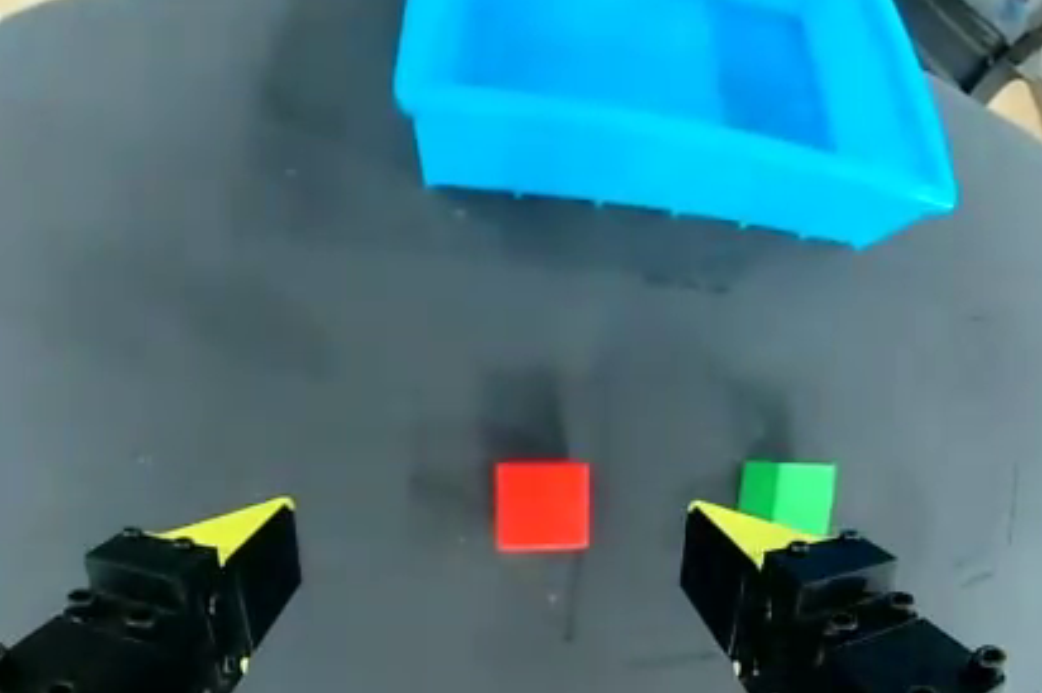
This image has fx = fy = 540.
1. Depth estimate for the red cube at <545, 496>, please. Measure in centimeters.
about 16.7 centimeters
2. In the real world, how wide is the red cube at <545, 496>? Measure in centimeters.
about 3.0 centimeters
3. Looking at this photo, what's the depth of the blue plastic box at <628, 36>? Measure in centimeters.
about 24.1 centimeters
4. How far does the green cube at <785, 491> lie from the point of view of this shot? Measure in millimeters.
about 171 millimeters
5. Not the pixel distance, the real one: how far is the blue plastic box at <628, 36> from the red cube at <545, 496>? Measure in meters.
about 0.221 meters
